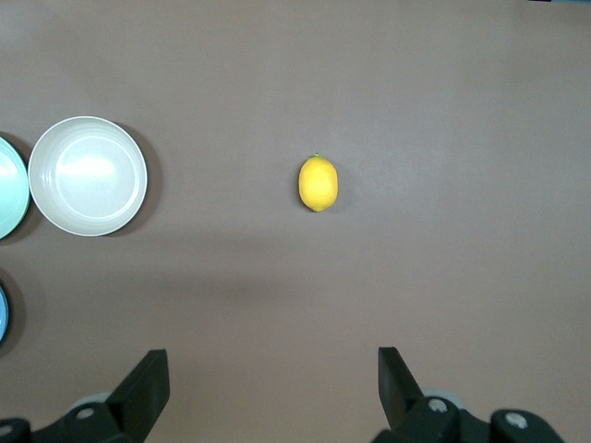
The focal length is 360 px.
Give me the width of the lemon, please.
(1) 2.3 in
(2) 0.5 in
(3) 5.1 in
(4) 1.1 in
1

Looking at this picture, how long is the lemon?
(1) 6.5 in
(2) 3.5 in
2

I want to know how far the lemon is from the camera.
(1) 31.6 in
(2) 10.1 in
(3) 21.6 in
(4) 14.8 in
3

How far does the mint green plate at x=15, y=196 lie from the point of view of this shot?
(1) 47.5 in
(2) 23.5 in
2

